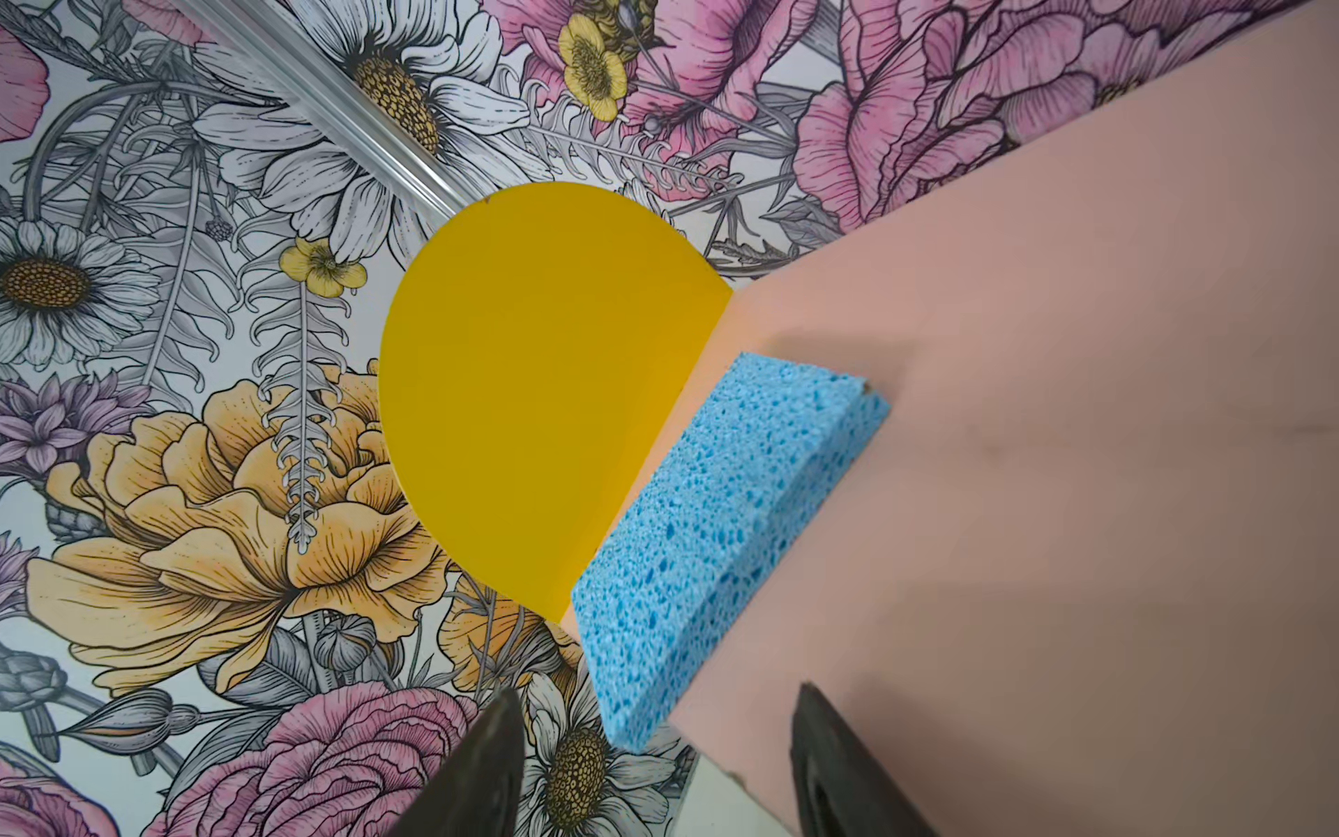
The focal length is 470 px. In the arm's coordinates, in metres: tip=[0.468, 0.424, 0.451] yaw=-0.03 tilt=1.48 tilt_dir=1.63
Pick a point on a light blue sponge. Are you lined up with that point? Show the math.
Light blue sponge: at (788, 420)
Where the gripper would land if it went straight down: (755, 769)
Offset right in the image ≈ 0.044 m
Offset up in the image ≈ 0.071 m
Image right, in the arm's axes = (cos(yaw), sin(yaw)) = (cos(-0.03), sin(-0.03)) = (1.000, -0.030)
Image up, in the arm's axes = (-sin(yaw), cos(yaw)) = (0.030, 1.000)
Move = offset right × image right + offset up × image up = 0.044 × (1.000, -0.030) + 0.071 × (0.030, 1.000) = (0.046, 0.070) m
New position = tip + move = (0.468, 0.424) + (0.046, 0.070) = (0.514, 0.494) m
Length of the move = √(0.046² + 0.070²) = 0.084 m
Lined up (within 0.02 m)? 0.084 ≥ 0.02, so no
